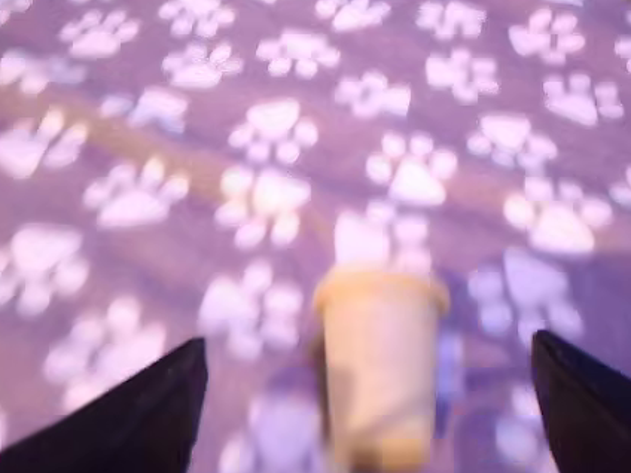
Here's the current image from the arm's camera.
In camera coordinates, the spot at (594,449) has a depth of 4.1 inches.
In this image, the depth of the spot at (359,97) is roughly 10.6 inches.
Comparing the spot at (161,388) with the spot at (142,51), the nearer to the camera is the spot at (161,388).
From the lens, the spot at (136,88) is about 10.6 inches away.
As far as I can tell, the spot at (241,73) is 10.9 inches from the camera.
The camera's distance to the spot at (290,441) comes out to 7.0 inches.
